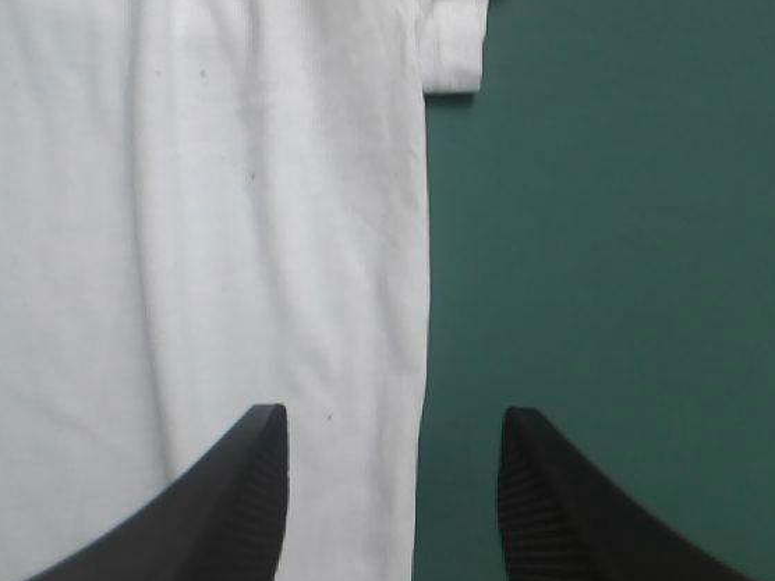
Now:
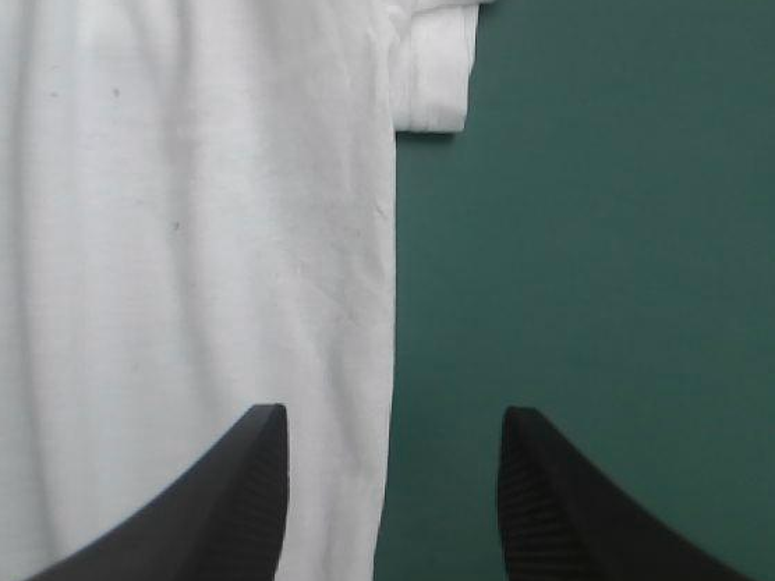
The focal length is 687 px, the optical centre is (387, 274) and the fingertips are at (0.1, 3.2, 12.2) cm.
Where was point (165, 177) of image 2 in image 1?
[242, 137]
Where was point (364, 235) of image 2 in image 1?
[401, 175]
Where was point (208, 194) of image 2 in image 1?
[277, 149]
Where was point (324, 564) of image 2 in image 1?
[376, 446]
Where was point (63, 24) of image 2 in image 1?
[162, 22]
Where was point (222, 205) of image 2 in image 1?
[288, 159]
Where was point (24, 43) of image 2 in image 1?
[133, 38]
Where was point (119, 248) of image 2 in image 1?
[209, 194]
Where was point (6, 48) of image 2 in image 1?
[119, 42]
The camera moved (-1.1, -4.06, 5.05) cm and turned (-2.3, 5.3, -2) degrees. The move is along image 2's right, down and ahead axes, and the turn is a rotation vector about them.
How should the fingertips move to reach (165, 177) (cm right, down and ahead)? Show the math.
In image 1: (242, 137)
Lens distortion: small
With the camera's turn undone = (242, 137) rotated by (2.3, -5.3, 2) degrees = (178, 98)
Shift in y = 98 - 177 = -79 px
Pixels from centre = 98 - 274 = -176 px
Depth = (focal length * move down - pixels from centre * move ahead) / shift = (687 * (-4.06) - (-176) * 5.05) / (-79) = (-2789.22 - (-888.8)) / (-79) = -1900.42 / (-79) = 24.1 cm
Right of the camera = (x - centre x) * depth / focal length = (165 - 387) * 24.1 / 687 = -7.8 cm
Down from the camera = (y - centre y) * depth / focal length = (177 - 274) * 24.1 / 687 = -3.4 cm
Offset = (right, down, depth) - fingertips = (-7.8, -3.4, 24.1) - (0.1, 3.2, 12.2) = (-7.9, -6.6, 11.9) cm
Is that point where the fingertips would close? no
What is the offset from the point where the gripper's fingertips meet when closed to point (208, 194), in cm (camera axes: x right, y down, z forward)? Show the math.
In image 1: (277, 149)
Lens distortion: small
With the camera's turn undone = (277, 149) rotated by (2.3, -5.3, 2) degrees = (215, 113)
Shift in y = 113 - 194 = -81 px
Pixels from centre = 113 - 274 = -161 px
Depth = (focal length * move down - pixels from centre * move ahead) / shift = (687 * (-4.06) - (-161) * 5.05) / (-81) = (-2789.22 - (-813.05)) / (-81) = -1976.17 / (-81) = 24.4 cm
Right of the camera = (x - centre x) * depth / focal length = (208 - 387) * 24.4 / 687 = -6.4 cm
Down from the camera = (y - centre y) * depth / focal length = (194 - 274) * 24.4 / 687 = -2.8 cm
Offset = (right, down, depth) - fingertips = (-6.4, -2.8, 24.4) - (0.1, 3.2, 12.2) = (-6.5, -6.0, 12.2) cm
Is that point where the fingertips would close? no
